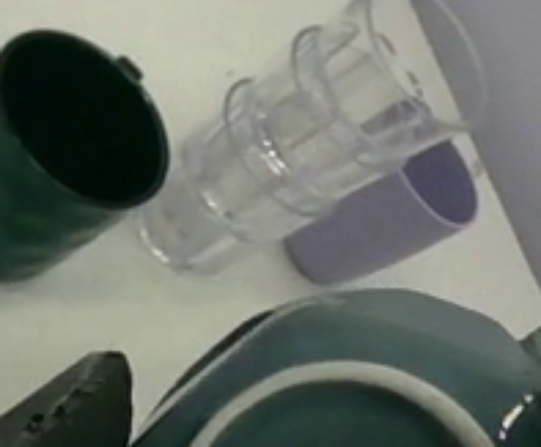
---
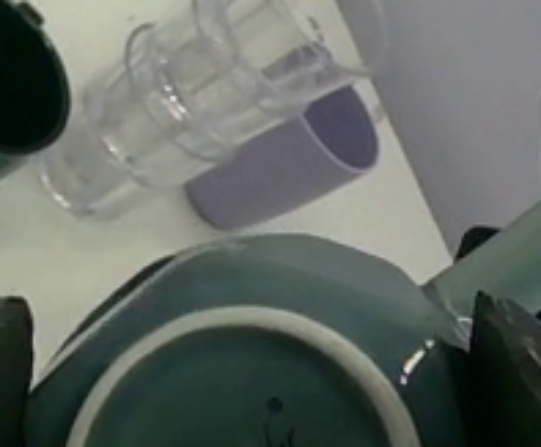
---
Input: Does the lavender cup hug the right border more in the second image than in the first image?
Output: no
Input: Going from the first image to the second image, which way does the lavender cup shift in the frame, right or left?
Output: left
